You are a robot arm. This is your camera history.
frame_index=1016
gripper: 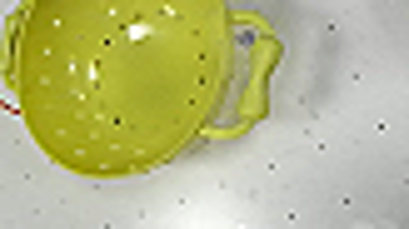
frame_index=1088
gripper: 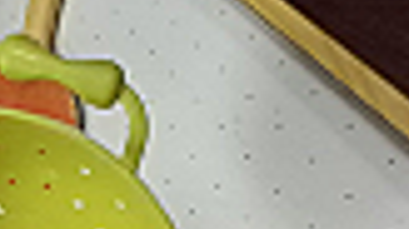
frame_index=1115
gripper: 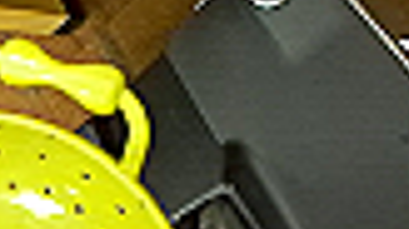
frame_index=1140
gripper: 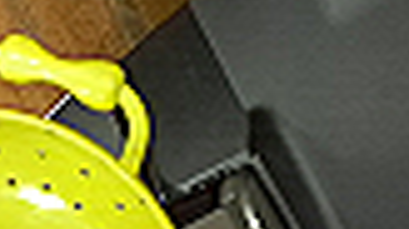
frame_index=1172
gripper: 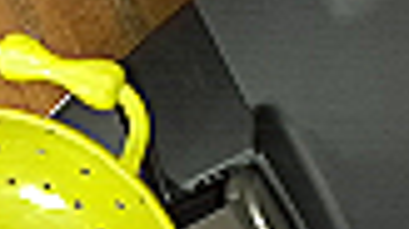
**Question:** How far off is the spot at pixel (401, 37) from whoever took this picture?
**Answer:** The spot at pixel (401, 37) sits about 46.6 centimetres away.

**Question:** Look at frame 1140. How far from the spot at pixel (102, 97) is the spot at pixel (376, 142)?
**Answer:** About 38.6 centimetres.

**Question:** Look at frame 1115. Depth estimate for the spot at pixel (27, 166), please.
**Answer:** Somewhere near 13.6 centimetres.

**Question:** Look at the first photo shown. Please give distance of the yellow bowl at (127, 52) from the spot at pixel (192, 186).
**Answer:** That's roughly 8.6 centimetres.

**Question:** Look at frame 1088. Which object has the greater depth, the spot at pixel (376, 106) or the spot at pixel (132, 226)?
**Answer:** The spot at pixel (376, 106) is farther.

